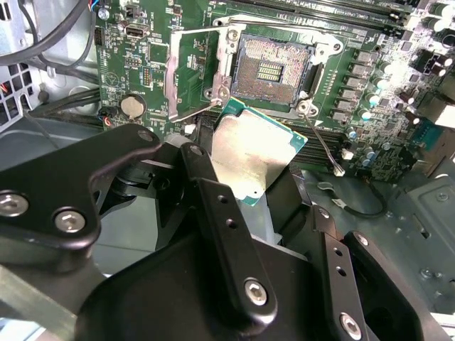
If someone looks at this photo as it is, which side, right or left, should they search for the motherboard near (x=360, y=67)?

Right.

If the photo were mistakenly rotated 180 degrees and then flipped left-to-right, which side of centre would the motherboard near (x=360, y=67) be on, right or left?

Right.

